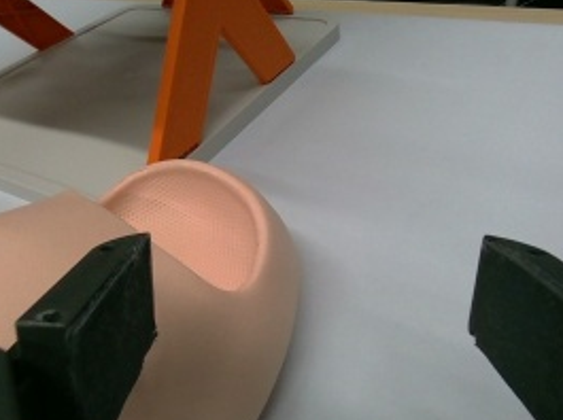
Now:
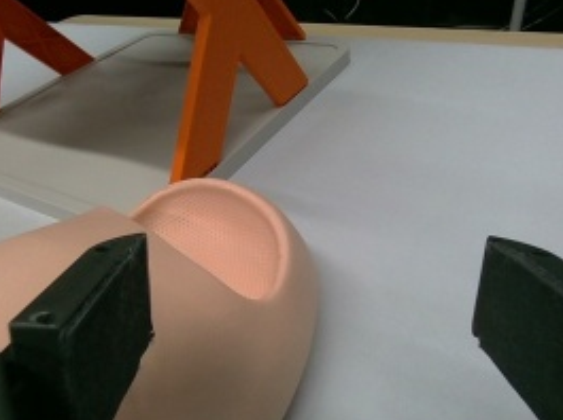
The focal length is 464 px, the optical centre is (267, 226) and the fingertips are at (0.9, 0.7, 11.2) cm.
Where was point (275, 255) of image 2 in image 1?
[253, 242]
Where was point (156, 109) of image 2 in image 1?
[136, 86]
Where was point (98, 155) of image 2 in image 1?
[74, 135]
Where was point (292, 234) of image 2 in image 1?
[272, 219]
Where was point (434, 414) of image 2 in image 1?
[420, 403]
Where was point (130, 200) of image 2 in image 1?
[103, 183]
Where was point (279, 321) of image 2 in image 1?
[257, 313]
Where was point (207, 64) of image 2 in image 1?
[185, 38]
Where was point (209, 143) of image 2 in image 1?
[189, 122]
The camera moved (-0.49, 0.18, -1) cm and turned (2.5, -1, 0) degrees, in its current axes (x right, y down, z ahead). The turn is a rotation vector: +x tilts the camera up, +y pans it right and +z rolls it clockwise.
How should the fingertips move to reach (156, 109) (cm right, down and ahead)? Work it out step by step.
Same point in image 1: (136, 86)
Lens distortion: small
Without the rotation = (136, 86) rotated by (-2.5, 1, 0) degrees = (146, 108)
Parallax in x = 146 − 156 = -10 px
Pixels from centre = 146 − 267 = -121 px
Depth = (focal length × move right − pixels from centre × move ahead) ÷ parallax = (464 × (-0.49) − (-121) × (-1)) ÷ (-10) = (-227.36 − 121) ÷ (-10) = -348.36 ÷ (-10) = 34.8 cm
Right of the camera = (x − centre x) × depth ÷ focal length = (156 − 267) × 34.8 ÷ 464 = -8.3 cm
Down from the camera = (y − centre y) × depth ÷ focal length = (109 − 226) × 34.8 ÷ 464 = -8.8 cm
From the fingertips = (right, down, depth) − fingertips = (-8.3, -8.8, 34.8) − (0.9, 0.7, 11.2) = (-9.2, -9.5, 23.6) cm
If I closed now, would that point be between the fingertips? no
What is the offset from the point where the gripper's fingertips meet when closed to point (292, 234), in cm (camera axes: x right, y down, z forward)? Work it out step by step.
Same point in image 1: (272, 219)
Lens distortion: small
Without the rotation = (272, 219) rotated by (-2.5, 1, 0) degrees = (280, 239)
Parallax in x = 280 − 292 = -12 px
Pixels from centre = 280 − 267 = 13 px
Depth = (focal length × move right − pixels from centre × move ahead) ÷ parallax = (464 × (-0.49) − 13 × (-1)) ÷ (-12) = (-227.36 − (-13)) ÷ (-12) = -214.36 ÷ (-12) = 17.9 cm
Right of the camera = (x − centre x) × depth ÷ focal length = (292 − 267) × 17.9 ÷ 464 = 1.0 cm
Down from the camera = (y − centre y) × depth ÷ focal length = (234 − 226) × 17.9 ÷ 464 = 0.3 cm
From the fingertips = (right, down, depth) − fingertips = (1.0, 0.3, 17.9) − (0.9, 0.7, 11.2) = (0.1, -0.4, 6.7) cm
If I closed now, would that point be between the fingertips? no
